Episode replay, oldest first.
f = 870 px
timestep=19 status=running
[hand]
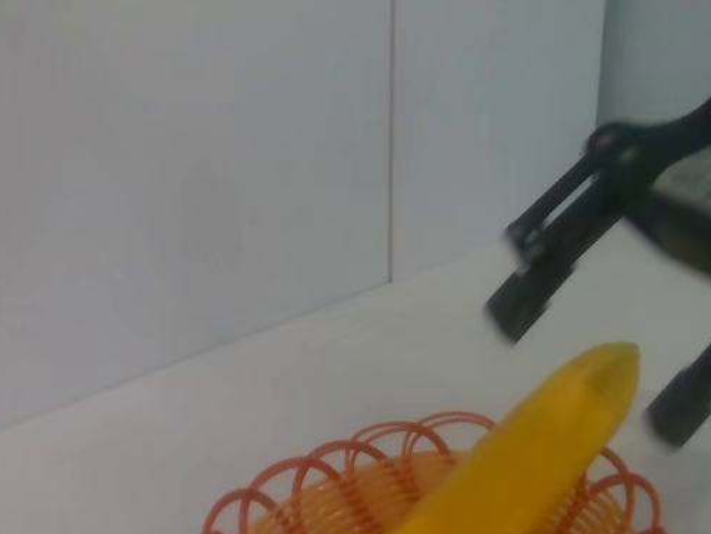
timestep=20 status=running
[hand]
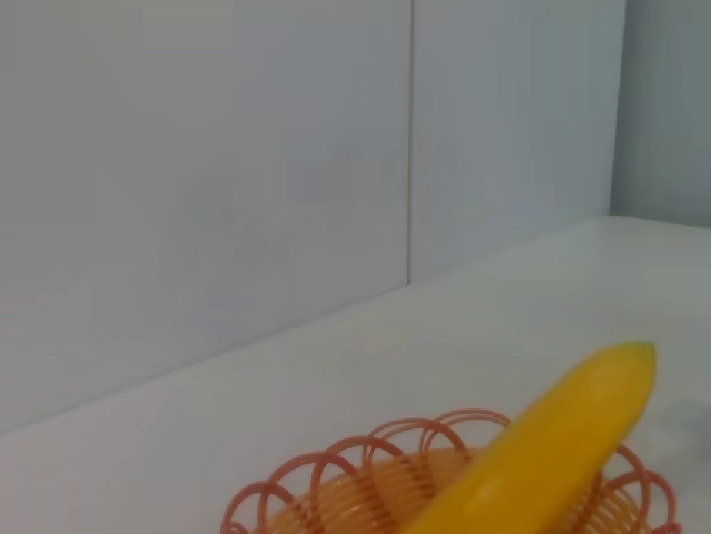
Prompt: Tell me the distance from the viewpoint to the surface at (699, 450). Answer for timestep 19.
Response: 17.7 inches

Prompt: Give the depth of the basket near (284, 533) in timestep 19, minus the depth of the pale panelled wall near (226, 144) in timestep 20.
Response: -8.6 inches

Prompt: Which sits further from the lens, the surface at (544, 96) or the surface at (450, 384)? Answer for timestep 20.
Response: the surface at (544, 96)

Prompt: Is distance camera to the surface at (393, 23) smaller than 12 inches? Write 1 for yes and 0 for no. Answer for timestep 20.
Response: 0

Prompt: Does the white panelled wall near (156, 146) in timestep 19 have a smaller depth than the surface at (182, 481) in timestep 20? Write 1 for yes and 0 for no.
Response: 0

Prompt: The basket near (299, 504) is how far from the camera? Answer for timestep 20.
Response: 12.5 inches

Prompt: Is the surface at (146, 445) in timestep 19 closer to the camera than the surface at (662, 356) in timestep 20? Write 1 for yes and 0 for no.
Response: 1

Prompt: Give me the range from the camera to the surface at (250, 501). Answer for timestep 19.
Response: 11.9 inches

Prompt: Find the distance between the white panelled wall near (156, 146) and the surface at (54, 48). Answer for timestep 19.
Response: 3.2 inches

